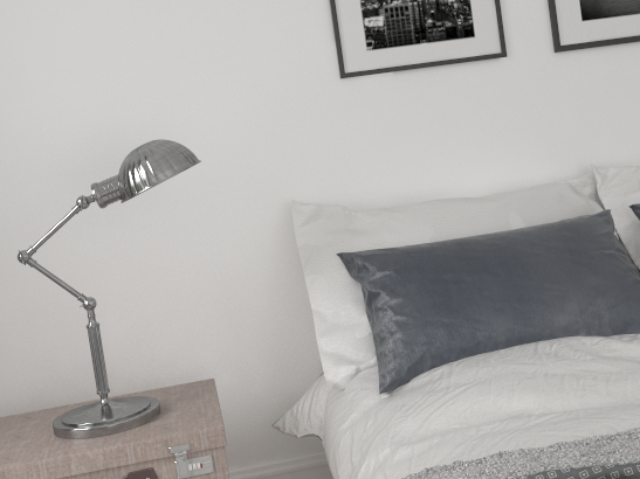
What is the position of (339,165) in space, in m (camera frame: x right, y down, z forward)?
(0.06, -0.23, 3.24)

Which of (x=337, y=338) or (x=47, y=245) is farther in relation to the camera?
(x=47, y=245)

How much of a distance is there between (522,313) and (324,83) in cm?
101

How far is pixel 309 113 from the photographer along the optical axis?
321cm

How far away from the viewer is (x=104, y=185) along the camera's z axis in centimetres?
264

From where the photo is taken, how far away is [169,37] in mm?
3128

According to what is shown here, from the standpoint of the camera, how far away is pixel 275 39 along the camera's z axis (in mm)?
3174

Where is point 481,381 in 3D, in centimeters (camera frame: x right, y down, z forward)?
(39, 34, 249)

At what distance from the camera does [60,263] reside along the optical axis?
10.3ft

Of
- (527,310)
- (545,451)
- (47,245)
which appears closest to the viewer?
(545,451)

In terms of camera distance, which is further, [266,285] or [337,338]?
[266,285]

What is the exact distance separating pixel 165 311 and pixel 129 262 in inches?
7.3

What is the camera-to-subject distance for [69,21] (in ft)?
10.1

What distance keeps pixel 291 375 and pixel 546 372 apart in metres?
1.02

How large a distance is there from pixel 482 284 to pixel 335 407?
50cm

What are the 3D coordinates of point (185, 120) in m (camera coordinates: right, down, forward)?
(-0.41, -0.36, 3.16)

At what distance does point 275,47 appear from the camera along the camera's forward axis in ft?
10.4

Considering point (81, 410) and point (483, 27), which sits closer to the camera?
point (81, 410)

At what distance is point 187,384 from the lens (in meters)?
3.00

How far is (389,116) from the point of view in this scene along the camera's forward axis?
10.7ft

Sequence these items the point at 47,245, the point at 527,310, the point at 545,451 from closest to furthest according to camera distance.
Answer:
the point at 545,451, the point at 527,310, the point at 47,245

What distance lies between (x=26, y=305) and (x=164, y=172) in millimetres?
831

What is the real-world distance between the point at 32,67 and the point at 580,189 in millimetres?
1723
